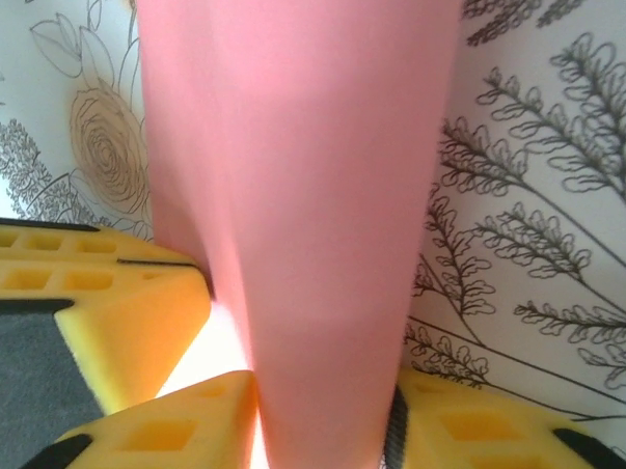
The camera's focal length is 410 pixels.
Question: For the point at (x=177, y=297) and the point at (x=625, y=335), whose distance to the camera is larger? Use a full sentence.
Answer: Between the point at (x=625, y=335) and the point at (x=177, y=297), the one that lies farther from the camera is the point at (x=177, y=297).

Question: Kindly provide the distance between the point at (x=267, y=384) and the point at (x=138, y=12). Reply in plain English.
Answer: Straight-line distance, the point at (x=267, y=384) to the point at (x=138, y=12): 3.6 inches.

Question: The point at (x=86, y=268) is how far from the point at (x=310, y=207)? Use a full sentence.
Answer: As the crow flies, the point at (x=310, y=207) to the point at (x=86, y=268) is 2.5 inches.

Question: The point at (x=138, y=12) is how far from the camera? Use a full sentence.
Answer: Seen from the camera, the point at (x=138, y=12) lies at a depth of 3.8 inches.

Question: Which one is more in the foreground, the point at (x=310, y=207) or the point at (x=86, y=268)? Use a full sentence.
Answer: Between the point at (x=310, y=207) and the point at (x=86, y=268), the one closer to the camera is the point at (x=310, y=207).

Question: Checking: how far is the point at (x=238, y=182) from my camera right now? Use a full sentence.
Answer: The distance from the camera to the point at (x=238, y=182) comes out to 2.9 inches.

